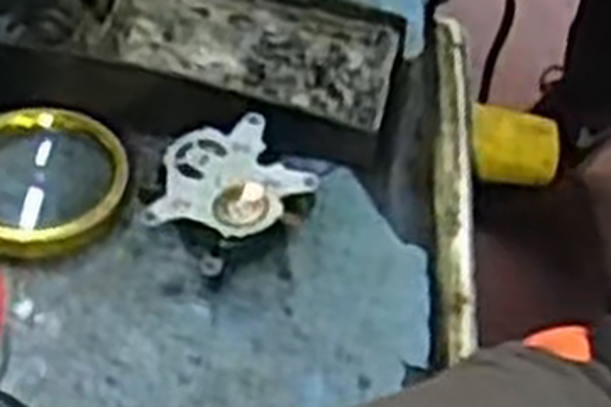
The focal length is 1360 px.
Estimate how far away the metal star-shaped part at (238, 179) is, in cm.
50.0
